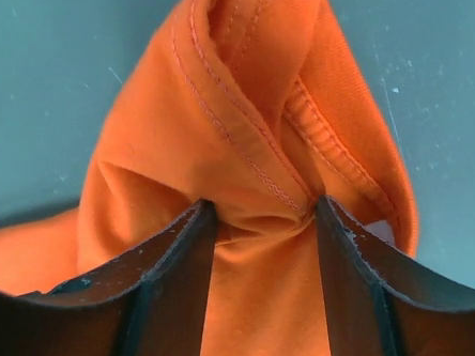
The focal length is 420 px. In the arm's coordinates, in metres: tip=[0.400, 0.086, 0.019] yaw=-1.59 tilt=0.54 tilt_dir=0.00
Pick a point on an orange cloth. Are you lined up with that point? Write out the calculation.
Orange cloth: pixel (246, 111)
Going straight down, the gripper lands at: (265, 203)
Gap right in the picture: about -0.005 m
Gap up in the picture: about 0.038 m
Picture right, in the arm's axes = (cos(yaw), sin(yaw)) = (cos(-1.59), sin(-1.59)) = (-0.019, -1.000)
Picture up, in the arm's axes = (-sin(yaw), cos(yaw)) = (1.000, -0.019)
Move = gap right * picture right + gap up * picture up = -0.005 * (-0.019, -1.000) + 0.038 * (1.000, -0.019) = (0.038, 0.004) m
New position = tip + move = (0.400, 0.086) + (0.038, 0.004) = (0.438, 0.090) m
Length of the move = sqrt(0.038^2 + 0.004^2) = 0.038 m
Lined up (within 0.02 m)? 0.038 >= 0.02, so no
